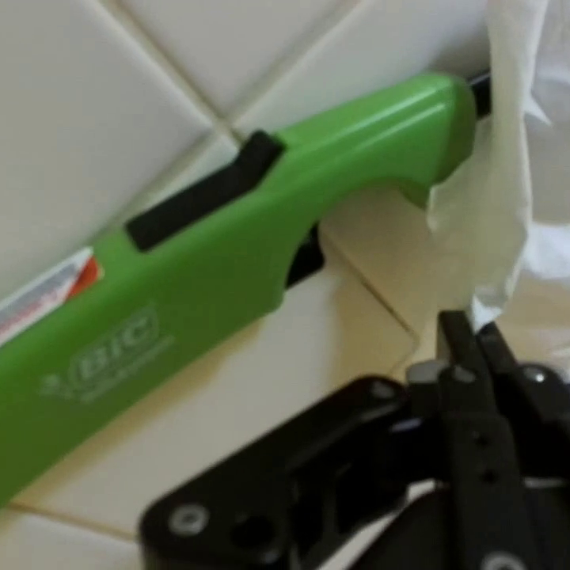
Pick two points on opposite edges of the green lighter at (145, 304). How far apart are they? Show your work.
Actual span ≈ 3.5 cm
Edges: (98, 240), (188, 364)
Apparent span = √((188 - 98)² + (364 - 240)²) = 153 px
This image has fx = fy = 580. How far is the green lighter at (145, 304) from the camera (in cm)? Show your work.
Distance from the camera = focal length · actual span / apparent span = 580 · 3.5 / 153 = 13.3 cm
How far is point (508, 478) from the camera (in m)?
0.09
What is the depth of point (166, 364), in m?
0.14
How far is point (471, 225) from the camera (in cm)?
16.2
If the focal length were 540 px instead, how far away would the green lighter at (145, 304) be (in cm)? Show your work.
Distance from the camera = focal length · actual span / apparent span = 540 · 3.5 / 153 = 12.4 cm
